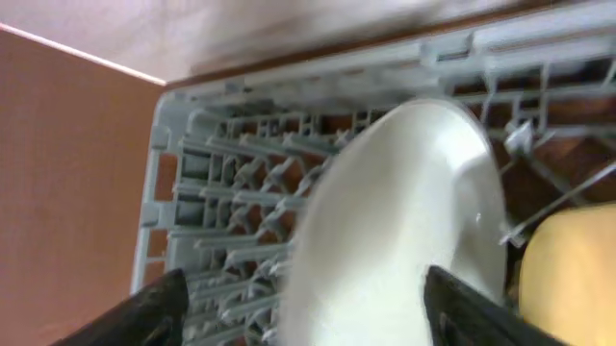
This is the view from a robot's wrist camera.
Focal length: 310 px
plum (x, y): can't see any plum
rack pixel: (221,164)
